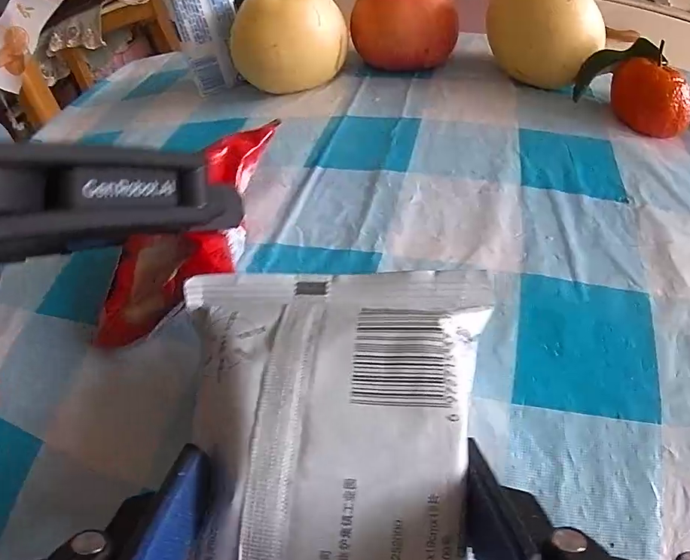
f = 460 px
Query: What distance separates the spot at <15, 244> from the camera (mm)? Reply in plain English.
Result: Depth: 78 millimetres.
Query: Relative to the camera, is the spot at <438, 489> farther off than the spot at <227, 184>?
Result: no
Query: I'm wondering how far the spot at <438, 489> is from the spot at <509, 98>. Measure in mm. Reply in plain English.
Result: Best guess: 250 millimetres.
